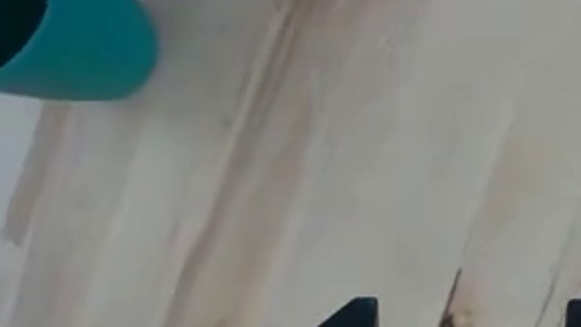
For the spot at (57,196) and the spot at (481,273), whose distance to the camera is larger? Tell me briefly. The farther one is the spot at (57,196).
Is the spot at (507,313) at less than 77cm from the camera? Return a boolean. true
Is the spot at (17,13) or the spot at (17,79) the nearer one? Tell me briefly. the spot at (17,79)
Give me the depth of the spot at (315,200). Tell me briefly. The depth is 33.6cm.
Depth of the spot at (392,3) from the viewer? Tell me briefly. Approximately 33.8cm.
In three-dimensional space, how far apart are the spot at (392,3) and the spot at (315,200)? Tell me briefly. Approximately 10.9cm.
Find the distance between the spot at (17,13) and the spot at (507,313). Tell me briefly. Just about 27.0cm.
